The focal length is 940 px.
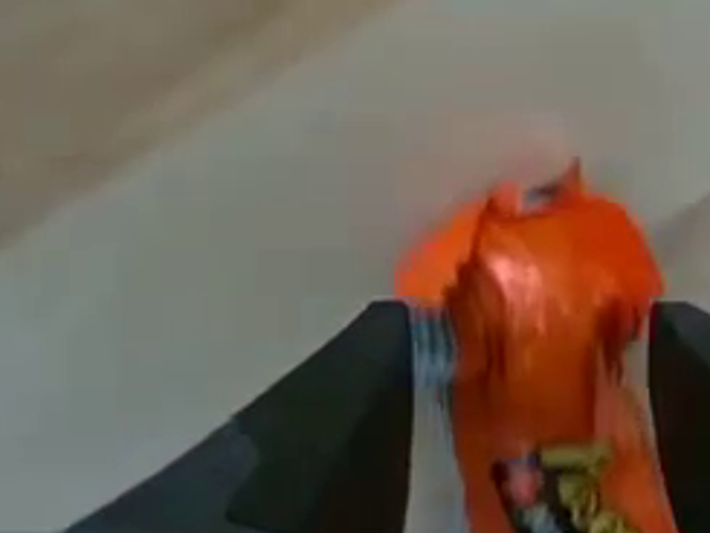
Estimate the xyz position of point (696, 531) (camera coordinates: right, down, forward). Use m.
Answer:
(0.033, 0.026, 0.091)

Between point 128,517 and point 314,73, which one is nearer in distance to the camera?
point 128,517

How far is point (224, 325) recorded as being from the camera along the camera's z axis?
0.121 m

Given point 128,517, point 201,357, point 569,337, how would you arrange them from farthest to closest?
point 201,357 > point 569,337 > point 128,517

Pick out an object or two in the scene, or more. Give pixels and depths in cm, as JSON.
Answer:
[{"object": "shiny orange wrapped candy bar", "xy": [546, 430], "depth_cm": 10.3}]

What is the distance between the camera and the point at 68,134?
0.358 feet

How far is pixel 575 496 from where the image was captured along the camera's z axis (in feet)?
0.348

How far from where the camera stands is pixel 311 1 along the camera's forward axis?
0.105 metres

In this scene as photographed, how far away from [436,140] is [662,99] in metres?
0.029

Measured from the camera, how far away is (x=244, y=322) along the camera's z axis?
4.78 inches

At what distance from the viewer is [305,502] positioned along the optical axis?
64mm

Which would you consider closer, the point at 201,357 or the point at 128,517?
the point at 128,517

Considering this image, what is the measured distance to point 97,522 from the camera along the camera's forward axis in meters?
0.064

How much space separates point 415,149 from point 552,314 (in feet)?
0.091

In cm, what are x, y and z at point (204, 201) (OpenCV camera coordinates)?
(-1.8, -0.8, 11.4)

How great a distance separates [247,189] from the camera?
0.114 meters
